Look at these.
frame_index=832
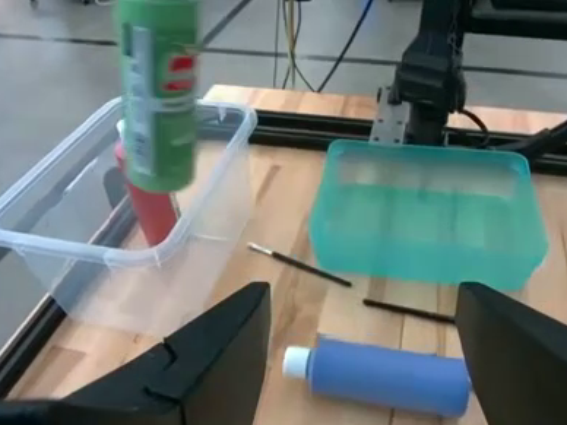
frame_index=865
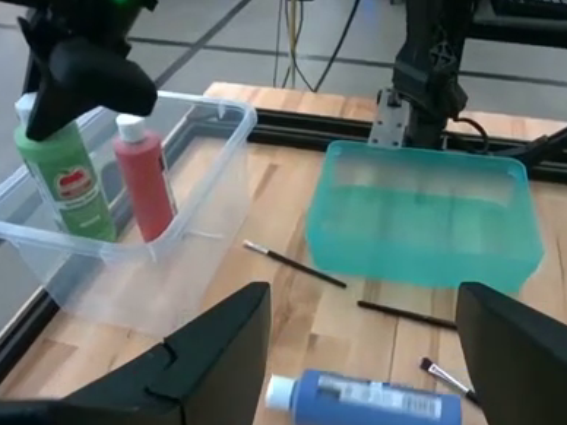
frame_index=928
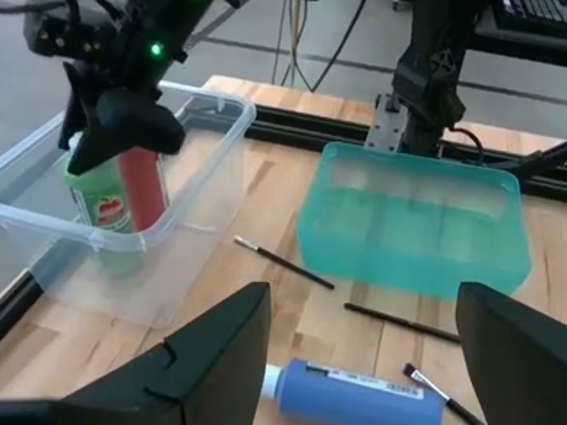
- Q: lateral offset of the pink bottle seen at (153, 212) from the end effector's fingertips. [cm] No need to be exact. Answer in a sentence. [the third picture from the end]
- For the fingers to line up with the pink bottle seen at (153, 212), the hand should shift 19 cm to the left.
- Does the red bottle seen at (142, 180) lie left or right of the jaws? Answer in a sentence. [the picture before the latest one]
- To reach the red bottle seen at (142, 180), the hand has to go left.
